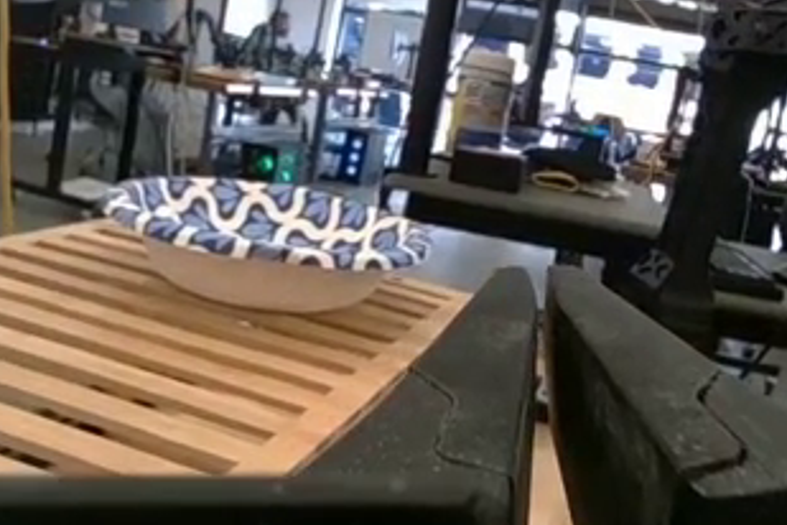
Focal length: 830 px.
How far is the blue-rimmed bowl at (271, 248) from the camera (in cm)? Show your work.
Real size ≈ 13.7 cm
Edge pixels: (137, 232), (416, 263)
Size in the image = sqrt((416 - 137)^2 + (263 - 232)^2) = 281 px
Distance = focal length * real size / size in the image = 830 * 13.7 / 281 = 40.5 cm
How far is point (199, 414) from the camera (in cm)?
30.8
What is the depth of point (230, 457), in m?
0.278
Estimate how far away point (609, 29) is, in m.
4.696
